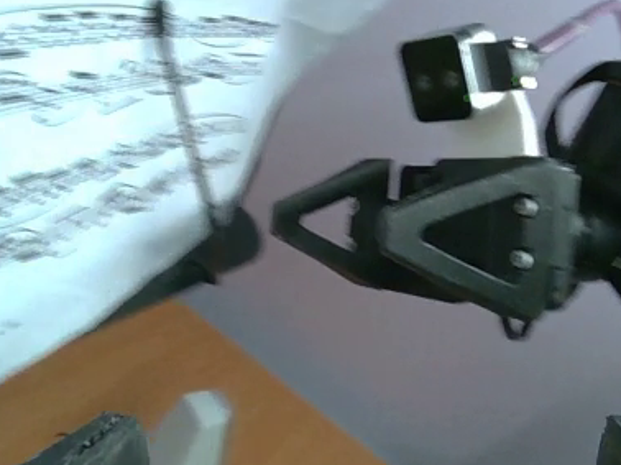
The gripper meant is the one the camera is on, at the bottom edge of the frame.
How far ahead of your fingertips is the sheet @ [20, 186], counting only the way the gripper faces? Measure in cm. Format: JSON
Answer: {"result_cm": 10.1}
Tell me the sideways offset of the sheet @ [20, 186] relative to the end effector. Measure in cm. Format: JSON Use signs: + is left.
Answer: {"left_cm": 10.4}
